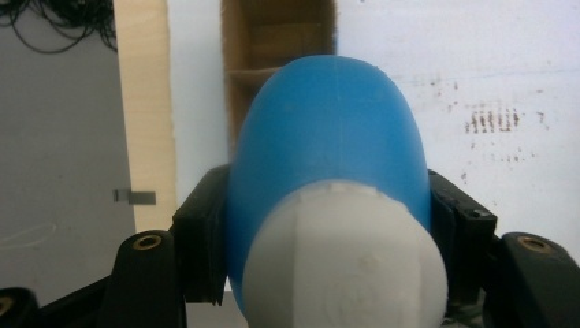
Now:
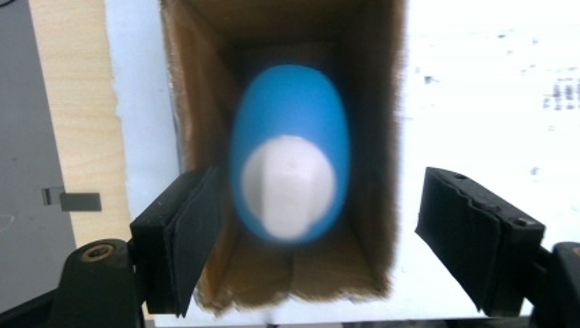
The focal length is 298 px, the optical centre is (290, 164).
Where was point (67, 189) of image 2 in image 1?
[133, 188]
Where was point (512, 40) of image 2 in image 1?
[440, 86]
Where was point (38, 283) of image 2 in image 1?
[72, 287]
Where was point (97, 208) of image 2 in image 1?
[153, 202]
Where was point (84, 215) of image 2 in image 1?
[143, 207]
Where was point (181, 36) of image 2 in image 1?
[230, 96]
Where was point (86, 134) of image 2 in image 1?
[150, 150]
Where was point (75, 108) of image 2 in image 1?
[144, 132]
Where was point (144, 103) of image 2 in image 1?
[191, 128]
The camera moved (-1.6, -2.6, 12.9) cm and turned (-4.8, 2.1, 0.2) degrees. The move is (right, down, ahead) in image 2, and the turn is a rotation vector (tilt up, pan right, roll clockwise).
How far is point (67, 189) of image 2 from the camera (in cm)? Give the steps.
Same point in image 1: (133, 188)
Lens distortion: small
Corrected for the turn = (133, 188) rotated by (4.8, -2.1, -0.2) degrees = (119, 164)
Disparity in x = 119 - 67 = 52 px
Pixels from centre = 119 - 290 = -171 px
Depth = (focal length · move right - pixels from centre · move ahead) / disparity = (298 · (-1.6) - (-171) · 12.9) / 52 = (-476.8 - (-2205.9)) / 52 = 1729.1 / 52 = 33.3 cm
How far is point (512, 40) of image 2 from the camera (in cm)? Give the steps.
Same point in image 1: (440, 86)
Lens distortion: small
Corrected for the turn = (440, 86) rotated by (4.8, -2.1, -0.2) degrees = (430, 60)
Disparity in x = 430 - 512 = -82 px
Pixels from centre = 430 - 290 = 140 px
Depth = (focal length · move right - pixels from centre · move ahead) / disparity = (298 · (-1.6) - 140 · 12.9) / (-82) = (-476.8 - 1806) / (-82) = -2282.8 / (-82) = 27.8 cm
